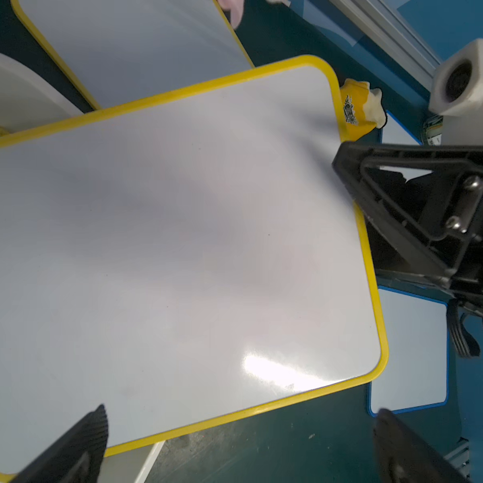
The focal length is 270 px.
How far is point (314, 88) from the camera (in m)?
0.165
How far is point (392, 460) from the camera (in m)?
0.079
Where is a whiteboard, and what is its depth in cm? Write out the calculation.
Position in the image: (137, 250)
Edges: (103, 111), (190, 430)
Size in the image = √((190 - 103)² + (430 - 111)²) = 331 px
Real size ≈ 20.3 cm
Depth = focal length × real size / size in the image = 270 × 20.3 / 331 = 16.6 cm
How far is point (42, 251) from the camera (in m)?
0.173
